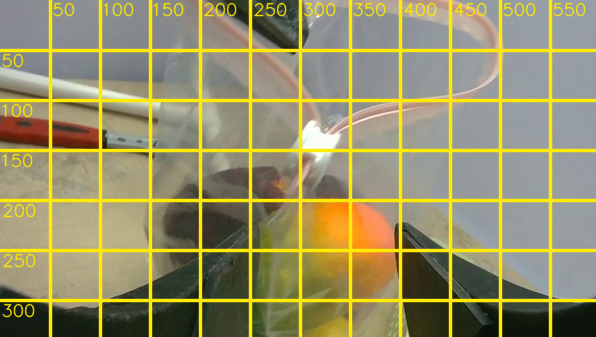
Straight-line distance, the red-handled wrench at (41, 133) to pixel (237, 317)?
42.2 cm.
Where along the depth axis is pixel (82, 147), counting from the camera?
46.0 cm.
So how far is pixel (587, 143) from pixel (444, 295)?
66.8 cm.
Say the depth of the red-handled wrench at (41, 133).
43.4 cm.
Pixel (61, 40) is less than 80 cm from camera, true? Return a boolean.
True
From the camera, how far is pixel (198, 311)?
8.1 cm.
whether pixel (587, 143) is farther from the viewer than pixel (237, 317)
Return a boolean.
True
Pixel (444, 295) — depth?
8.0 cm.
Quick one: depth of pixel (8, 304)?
3.9 cm.
